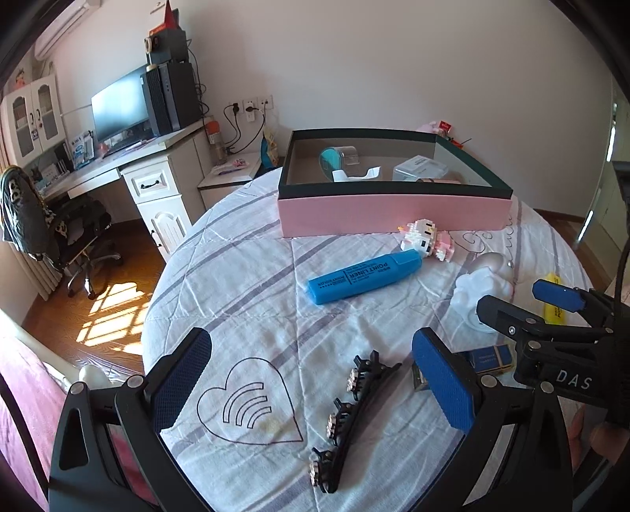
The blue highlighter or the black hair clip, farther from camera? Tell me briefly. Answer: The farther one is the blue highlighter.
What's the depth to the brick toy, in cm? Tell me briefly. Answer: Roughly 20 cm from the viewpoint.
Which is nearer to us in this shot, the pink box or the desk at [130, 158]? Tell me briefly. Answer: It's the pink box.
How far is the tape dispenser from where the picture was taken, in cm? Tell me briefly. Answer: Looks like 29 cm.
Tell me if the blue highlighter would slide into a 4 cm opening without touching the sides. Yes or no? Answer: Yes.
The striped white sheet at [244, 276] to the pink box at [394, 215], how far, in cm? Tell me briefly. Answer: About 16 cm apart.
